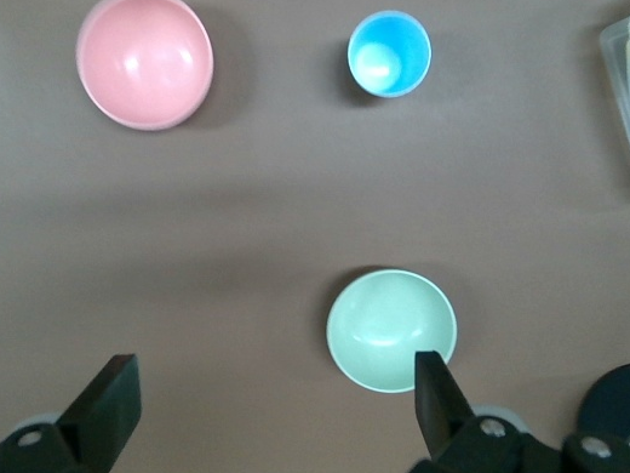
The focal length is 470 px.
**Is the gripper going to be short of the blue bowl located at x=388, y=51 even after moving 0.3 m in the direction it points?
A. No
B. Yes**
B. Yes

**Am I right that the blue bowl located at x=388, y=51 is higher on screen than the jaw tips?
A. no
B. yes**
B. yes

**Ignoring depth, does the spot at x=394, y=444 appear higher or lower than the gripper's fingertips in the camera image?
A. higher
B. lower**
B. lower

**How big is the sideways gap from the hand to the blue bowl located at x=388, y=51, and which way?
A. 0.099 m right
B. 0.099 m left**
A. 0.099 m right

